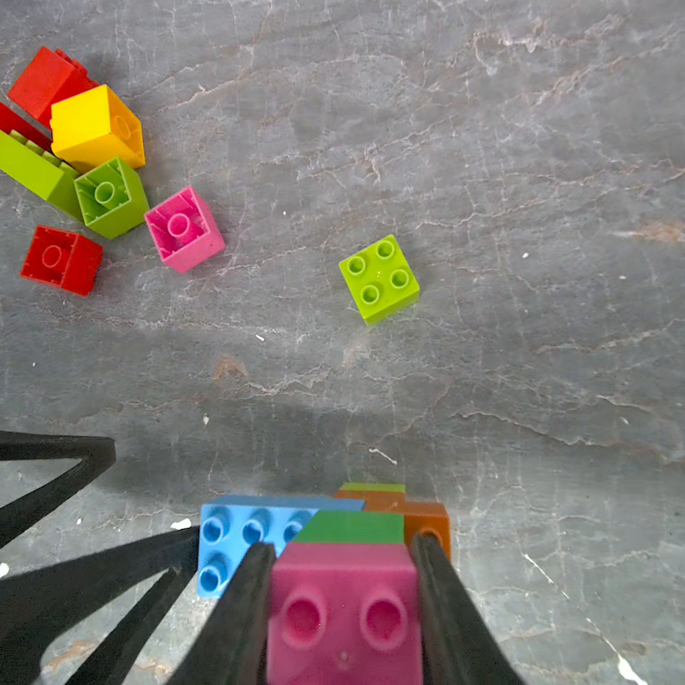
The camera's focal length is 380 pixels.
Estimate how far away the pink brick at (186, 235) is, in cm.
21.2
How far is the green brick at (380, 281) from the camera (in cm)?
18.5
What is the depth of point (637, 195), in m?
0.198
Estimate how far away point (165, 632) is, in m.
0.202
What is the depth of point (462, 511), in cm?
18.8
